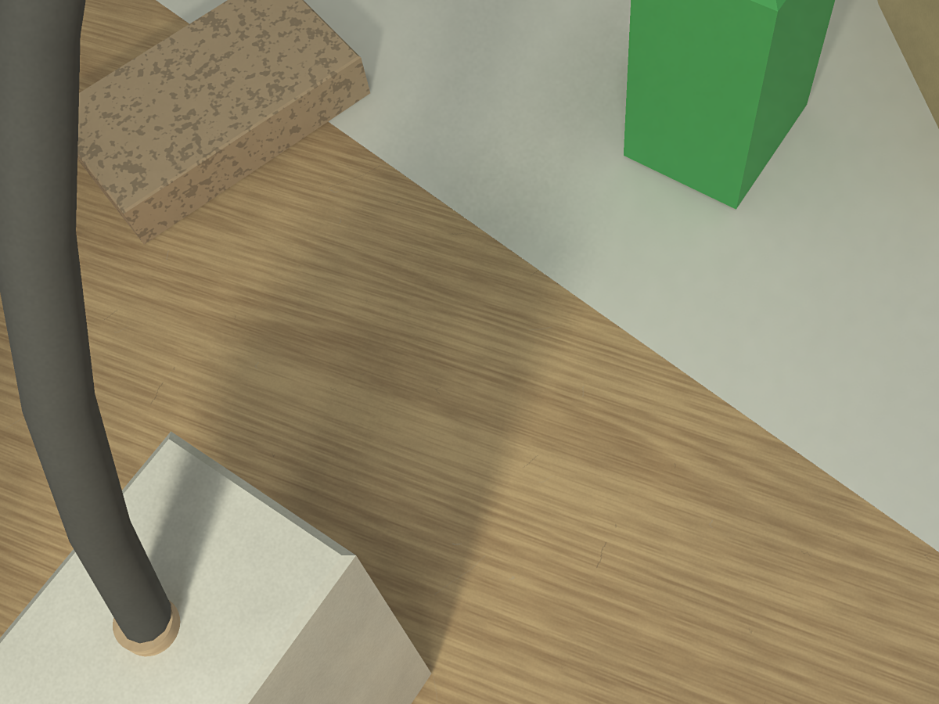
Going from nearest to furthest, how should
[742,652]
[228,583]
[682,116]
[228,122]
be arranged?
[228,583] < [742,652] < [682,116] < [228,122]

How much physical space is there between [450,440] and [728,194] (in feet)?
0.470

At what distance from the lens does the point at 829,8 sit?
0.405 meters

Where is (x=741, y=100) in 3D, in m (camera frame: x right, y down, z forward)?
(0.093, -0.086, 0.386)

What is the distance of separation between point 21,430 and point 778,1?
308 mm

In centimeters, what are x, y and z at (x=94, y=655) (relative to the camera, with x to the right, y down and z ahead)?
(-8.1, 6.5, 24.3)

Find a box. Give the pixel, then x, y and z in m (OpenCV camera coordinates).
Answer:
(212, 107), at (-0.104, -0.099, 0.458)

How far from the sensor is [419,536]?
1.293 ft

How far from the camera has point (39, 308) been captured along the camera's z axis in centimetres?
16.0

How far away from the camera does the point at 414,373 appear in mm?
423

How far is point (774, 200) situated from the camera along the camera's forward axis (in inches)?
17.39

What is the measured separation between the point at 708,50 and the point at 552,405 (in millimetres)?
134

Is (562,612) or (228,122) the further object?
(228,122)

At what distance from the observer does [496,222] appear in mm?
449

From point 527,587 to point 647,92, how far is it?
183mm

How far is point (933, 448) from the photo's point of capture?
39.1 cm

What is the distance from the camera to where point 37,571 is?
15.81 inches

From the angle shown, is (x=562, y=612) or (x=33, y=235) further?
(x=562, y=612)
